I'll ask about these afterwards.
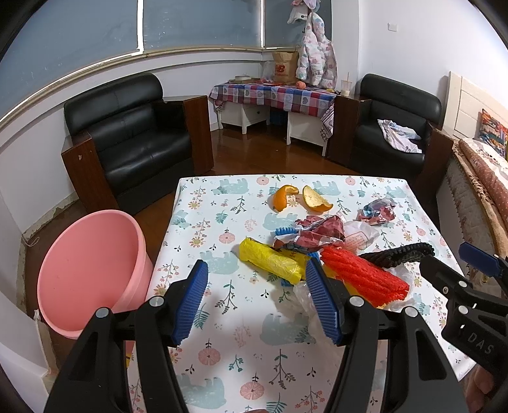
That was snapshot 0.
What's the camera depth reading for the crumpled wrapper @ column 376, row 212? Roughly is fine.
0.29 m
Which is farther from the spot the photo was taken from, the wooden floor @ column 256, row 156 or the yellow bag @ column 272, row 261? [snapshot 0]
the wooden floor
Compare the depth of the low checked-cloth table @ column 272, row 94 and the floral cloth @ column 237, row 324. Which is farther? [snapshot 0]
the low checked-cloth table
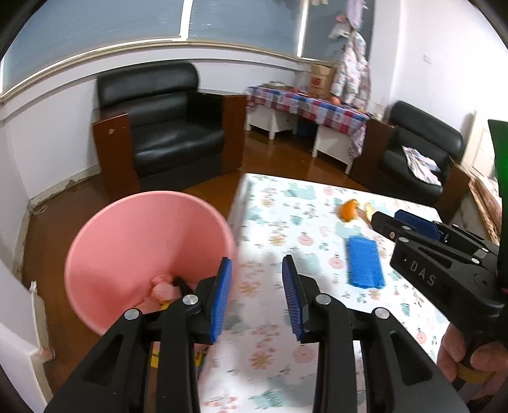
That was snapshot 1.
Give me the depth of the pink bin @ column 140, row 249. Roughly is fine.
0.30 m
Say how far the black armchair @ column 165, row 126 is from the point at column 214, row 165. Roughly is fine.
0.41 m
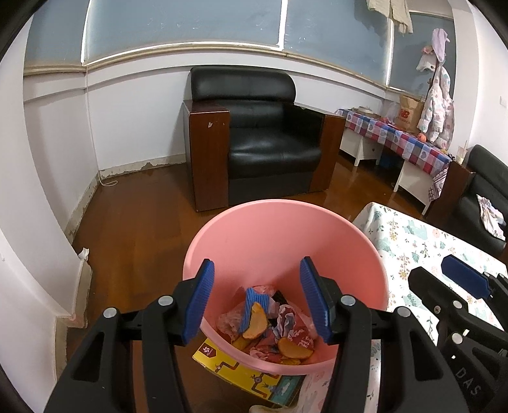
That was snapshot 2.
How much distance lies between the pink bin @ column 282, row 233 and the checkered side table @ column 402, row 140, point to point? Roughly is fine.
1.61 m
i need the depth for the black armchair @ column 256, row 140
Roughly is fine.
1.08 m
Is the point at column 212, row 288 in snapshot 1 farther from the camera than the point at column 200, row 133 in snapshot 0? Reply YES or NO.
NO
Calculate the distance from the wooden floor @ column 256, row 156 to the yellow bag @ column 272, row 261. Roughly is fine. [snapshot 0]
1.44 m
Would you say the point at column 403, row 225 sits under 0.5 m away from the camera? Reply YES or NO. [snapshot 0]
YES
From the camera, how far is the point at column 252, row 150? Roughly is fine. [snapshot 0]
1.68 m
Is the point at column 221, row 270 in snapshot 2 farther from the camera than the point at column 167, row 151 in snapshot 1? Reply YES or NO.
NO
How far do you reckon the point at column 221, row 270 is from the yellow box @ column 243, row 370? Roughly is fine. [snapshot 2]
0.20 m
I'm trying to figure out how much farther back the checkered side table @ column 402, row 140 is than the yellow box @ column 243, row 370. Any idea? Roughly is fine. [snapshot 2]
0.97 m
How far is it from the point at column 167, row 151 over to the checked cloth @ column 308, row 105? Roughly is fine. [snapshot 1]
1.23 m
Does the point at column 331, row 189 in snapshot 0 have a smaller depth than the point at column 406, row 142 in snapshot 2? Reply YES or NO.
YES
